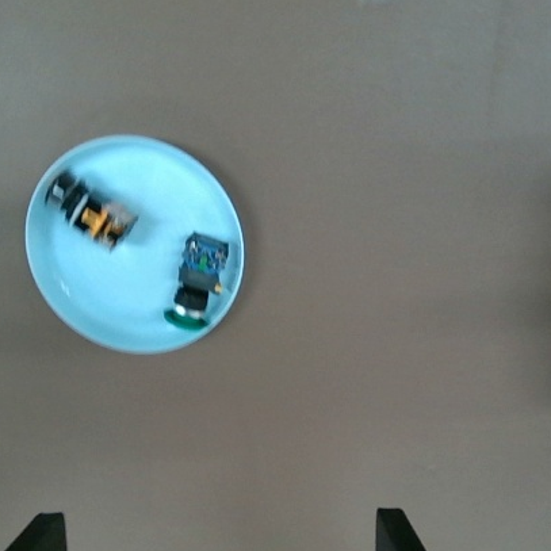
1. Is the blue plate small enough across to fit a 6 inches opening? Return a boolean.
false
